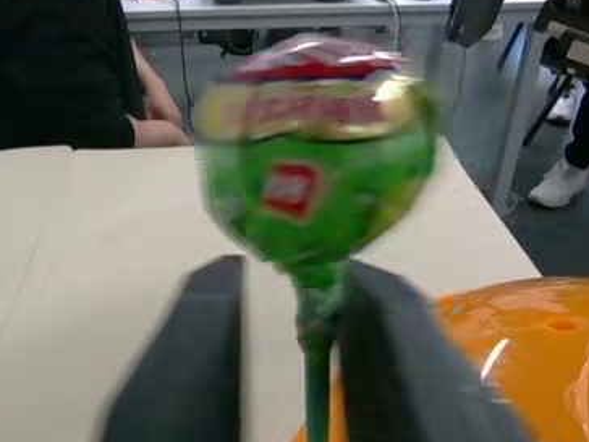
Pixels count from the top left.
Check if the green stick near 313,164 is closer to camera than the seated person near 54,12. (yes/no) Yes.
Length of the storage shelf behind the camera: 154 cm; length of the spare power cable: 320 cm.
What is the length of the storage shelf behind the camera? 154 cm
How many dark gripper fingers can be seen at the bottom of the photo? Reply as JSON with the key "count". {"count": 2}
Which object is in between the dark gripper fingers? A wrapped lollipop is between the gripper fingers.
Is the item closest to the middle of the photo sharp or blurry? It is blurry, with its printed wrapper smeared and hard to read.
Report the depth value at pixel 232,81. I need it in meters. 0.098 m.
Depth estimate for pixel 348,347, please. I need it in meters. 0.089 m.
